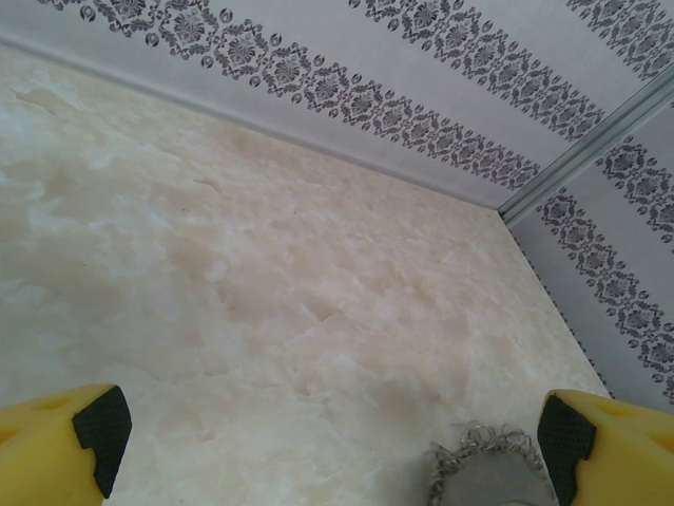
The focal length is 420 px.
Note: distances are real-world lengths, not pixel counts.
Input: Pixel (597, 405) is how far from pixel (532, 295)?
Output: Somewhere around 66 cm.
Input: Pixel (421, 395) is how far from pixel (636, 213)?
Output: Somewhere around 57 cm.
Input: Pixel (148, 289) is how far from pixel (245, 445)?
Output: Somewhere around 13 cm.
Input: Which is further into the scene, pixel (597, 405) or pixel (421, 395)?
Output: The farther one is pixel (421, 395).
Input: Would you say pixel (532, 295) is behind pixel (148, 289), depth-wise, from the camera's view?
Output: yep
